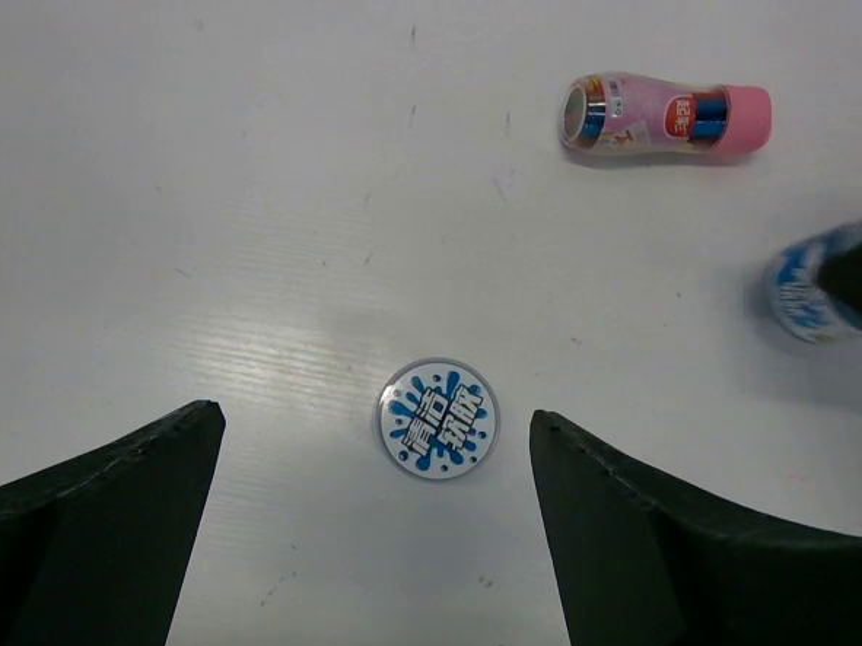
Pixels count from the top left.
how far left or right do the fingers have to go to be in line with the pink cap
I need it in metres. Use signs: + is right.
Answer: 0.223
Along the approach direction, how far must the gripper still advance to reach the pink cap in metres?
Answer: 0.251
